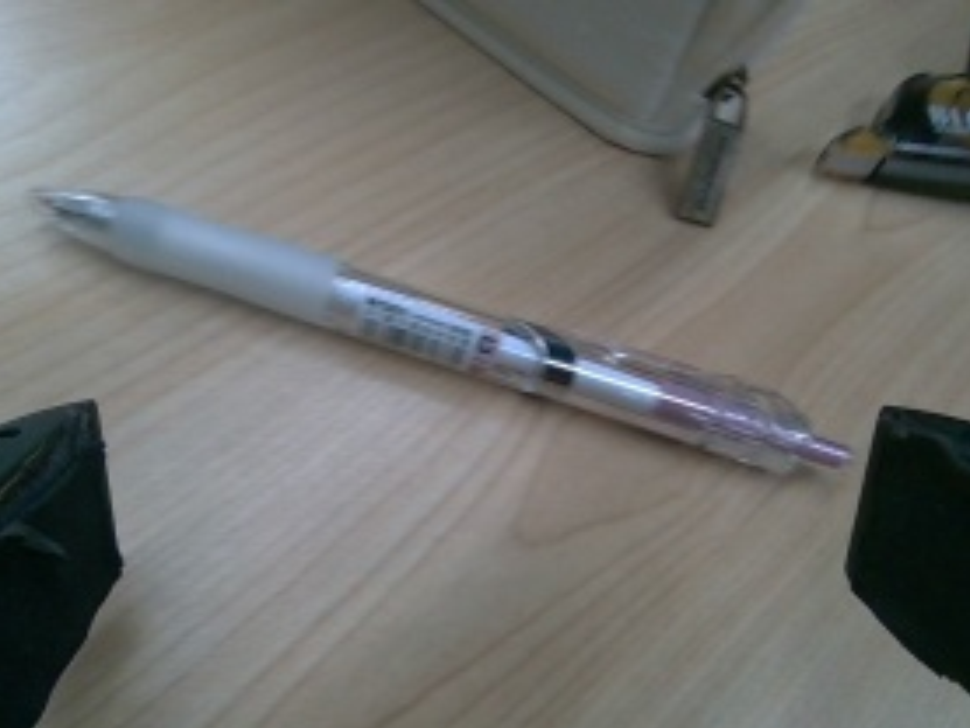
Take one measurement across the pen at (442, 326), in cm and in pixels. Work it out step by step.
Real size ≈ 15.0 cm
Edges: (36, 195), (849, 457)
Size in the image = √((849 − 36)² + (457 − 195)²) = 854 px
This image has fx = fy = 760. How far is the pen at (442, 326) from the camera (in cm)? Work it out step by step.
Distance from the camera = focal length × real size ÷ size in the image = 760 × 15.0 ÷ 854 = 13.3 cm
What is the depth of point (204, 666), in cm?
10.3
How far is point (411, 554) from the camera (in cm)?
11.7
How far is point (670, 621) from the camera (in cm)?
12.0
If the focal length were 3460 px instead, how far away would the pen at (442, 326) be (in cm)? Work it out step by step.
Distance from the camera = focal length × real size ÷ size in the image = 3460 × 15.0 ÷ 854 = 60.8 cm
